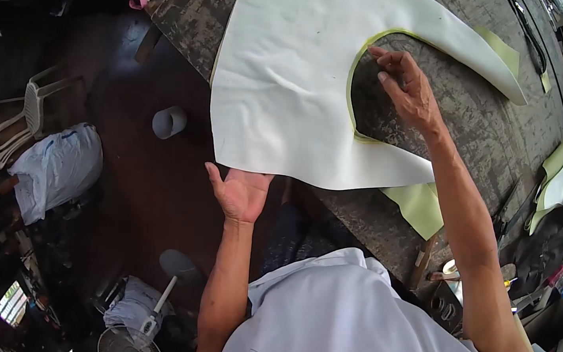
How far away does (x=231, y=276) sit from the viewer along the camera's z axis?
1.283 ft

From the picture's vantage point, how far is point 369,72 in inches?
14.20

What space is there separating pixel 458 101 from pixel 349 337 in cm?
43.4

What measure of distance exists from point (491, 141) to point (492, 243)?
0.24 m

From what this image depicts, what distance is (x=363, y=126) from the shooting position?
1.322 feet

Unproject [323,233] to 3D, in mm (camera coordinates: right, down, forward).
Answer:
(110, 153, 624)

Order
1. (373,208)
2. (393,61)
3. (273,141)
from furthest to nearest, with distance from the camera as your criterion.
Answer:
1. (373,208)
2. (273,141)
3. (393,61)

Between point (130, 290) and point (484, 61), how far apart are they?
257.3 centimetres

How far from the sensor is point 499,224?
1.385ft

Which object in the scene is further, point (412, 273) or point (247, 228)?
point (412, 273)

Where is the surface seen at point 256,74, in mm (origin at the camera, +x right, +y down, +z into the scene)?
(-47, -169, 384)

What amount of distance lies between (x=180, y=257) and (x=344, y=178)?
2018mm

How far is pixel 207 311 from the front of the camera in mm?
356

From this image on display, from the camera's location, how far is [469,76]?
1.062 feet

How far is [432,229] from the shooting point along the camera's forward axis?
1.416 feet

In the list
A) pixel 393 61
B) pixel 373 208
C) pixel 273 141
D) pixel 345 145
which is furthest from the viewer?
pixel 373 208

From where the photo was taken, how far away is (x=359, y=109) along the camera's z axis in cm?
39.0

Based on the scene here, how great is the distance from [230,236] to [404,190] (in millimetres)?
329

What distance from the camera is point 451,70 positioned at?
0.33 m

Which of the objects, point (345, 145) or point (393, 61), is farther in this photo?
point (345, 145)

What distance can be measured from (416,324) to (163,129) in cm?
126.5

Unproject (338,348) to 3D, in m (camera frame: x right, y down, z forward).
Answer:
(0.056, 0.194, 0.216)
